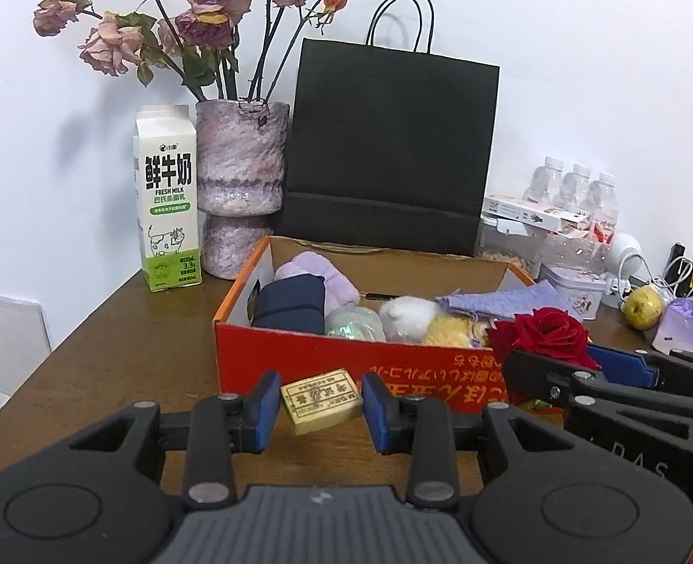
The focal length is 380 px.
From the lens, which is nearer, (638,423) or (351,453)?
(638,423)

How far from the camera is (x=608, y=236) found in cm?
55.5

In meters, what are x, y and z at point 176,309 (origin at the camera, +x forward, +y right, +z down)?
(0.417, -0.199, 0.032)

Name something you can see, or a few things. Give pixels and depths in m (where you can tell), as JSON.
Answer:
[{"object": "lilac cloth", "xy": [320, 272]}, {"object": "navy pouch", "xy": [291, 306], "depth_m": 0.349}, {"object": "milk carton", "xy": [168, 200], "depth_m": 0.421}, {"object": "red cardboard box", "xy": [356, 365]}, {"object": "black paper bag", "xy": [389, 149], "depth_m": 0.453}]

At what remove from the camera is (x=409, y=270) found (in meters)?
0.492

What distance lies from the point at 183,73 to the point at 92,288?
0.474 metres

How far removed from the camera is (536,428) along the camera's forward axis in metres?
0.082

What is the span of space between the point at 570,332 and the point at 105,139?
690 mm

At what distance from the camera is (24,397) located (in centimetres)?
23.7

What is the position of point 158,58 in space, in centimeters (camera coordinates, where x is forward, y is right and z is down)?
(36.1, -22.0, -26.8)

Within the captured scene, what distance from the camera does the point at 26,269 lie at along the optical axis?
615 millimetres

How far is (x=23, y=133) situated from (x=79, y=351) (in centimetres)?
54.4

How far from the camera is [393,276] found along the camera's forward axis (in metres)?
0.495

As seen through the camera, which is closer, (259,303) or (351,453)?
(351,453)

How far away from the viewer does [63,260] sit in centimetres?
61.0

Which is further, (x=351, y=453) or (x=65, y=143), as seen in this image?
(x=65, y=143)

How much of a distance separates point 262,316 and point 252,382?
77 mm

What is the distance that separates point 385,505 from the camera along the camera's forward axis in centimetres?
5.6
